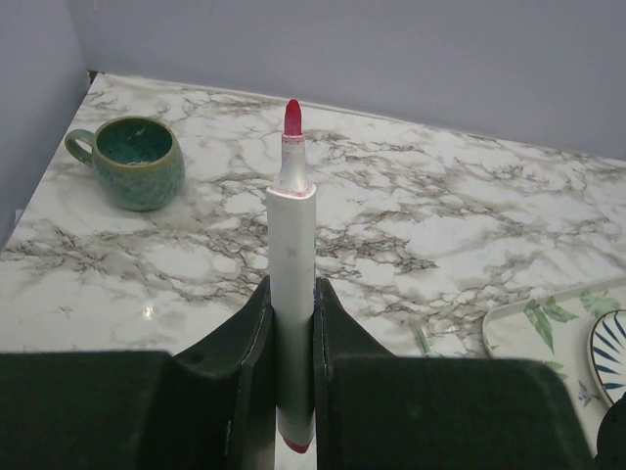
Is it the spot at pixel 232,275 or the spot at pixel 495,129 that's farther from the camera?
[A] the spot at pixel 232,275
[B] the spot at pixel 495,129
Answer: [B]
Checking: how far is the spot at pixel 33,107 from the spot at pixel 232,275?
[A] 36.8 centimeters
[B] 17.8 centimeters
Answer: [A]
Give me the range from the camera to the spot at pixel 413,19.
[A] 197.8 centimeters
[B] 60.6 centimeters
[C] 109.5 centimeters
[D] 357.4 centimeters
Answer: [B]
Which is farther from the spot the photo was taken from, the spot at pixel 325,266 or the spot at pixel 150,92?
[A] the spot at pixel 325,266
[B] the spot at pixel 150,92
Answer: [B]
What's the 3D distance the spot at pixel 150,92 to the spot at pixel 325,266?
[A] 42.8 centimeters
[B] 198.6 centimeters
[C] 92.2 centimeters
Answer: [A]
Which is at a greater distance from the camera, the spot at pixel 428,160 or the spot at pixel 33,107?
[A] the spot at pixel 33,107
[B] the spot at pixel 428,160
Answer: [B]
